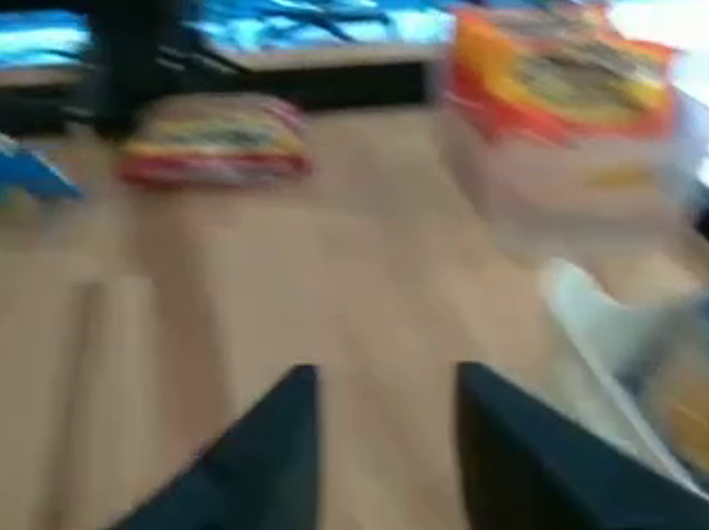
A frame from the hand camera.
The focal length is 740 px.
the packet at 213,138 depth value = 20.7 in
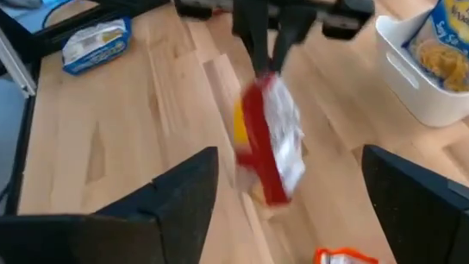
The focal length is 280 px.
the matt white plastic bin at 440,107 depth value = 11.5 in
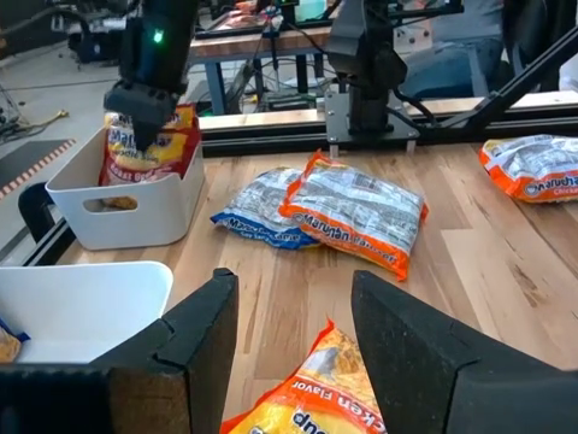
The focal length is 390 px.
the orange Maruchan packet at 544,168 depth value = 15.8 in
